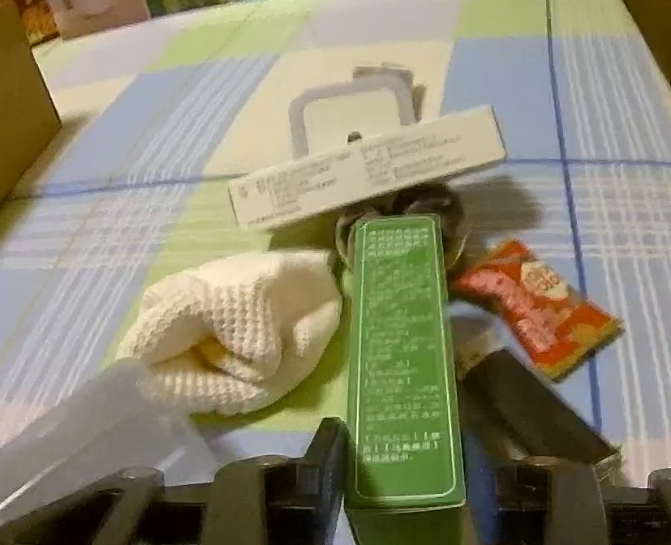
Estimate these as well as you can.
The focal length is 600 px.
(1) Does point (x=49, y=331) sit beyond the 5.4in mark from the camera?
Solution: Yes.
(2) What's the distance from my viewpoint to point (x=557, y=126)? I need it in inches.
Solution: 13.6
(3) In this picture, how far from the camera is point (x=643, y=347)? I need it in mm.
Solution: 226
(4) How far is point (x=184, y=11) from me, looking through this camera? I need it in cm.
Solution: 64.4
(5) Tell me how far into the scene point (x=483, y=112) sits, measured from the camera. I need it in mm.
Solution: 265
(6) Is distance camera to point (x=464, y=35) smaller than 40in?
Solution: Yes.
